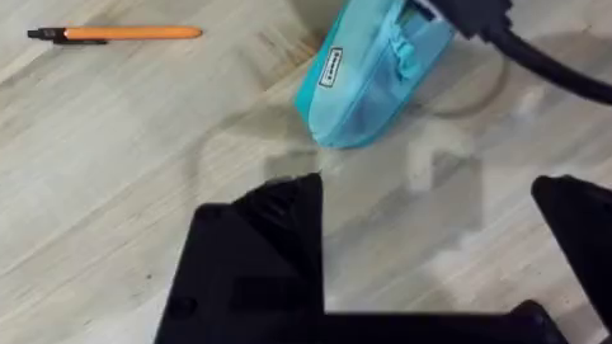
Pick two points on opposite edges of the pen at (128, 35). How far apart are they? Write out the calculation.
Actual size ≈ 14.6 cm
Edges: (28, 35), (199, 35)
Apparent size = 199 - 28 = 171 px
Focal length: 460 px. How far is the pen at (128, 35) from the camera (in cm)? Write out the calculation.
Distance = focal length * actual size / apparent size = 460 * 14.6 / 171 = 39.3 cm
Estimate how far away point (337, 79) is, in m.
0.352
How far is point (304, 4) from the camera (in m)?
0.406
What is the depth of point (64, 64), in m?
0.401
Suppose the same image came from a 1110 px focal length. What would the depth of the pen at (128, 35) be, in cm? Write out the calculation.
Distance = focal length * actual size / apparent size = 1110 * 14.6 / 171 = 94.8 cm
